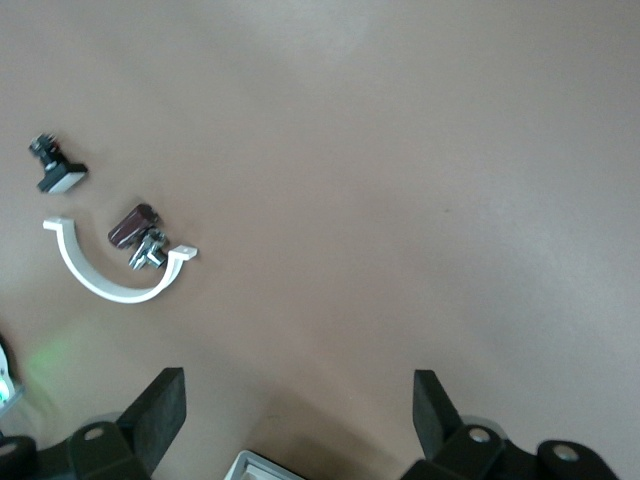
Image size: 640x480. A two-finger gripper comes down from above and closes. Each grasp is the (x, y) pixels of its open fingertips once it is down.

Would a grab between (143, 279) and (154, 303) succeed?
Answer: Yes

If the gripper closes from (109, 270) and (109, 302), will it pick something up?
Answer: Yes

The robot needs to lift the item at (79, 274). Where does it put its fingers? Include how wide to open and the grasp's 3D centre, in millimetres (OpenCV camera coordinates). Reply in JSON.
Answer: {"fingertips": [[127, 277], [146, 307]], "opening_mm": 47, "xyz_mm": [-251, 65, 519]}

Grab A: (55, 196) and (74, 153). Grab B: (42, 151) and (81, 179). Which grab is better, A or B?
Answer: A

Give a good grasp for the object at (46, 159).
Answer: [[52, 199], [77, 149]]

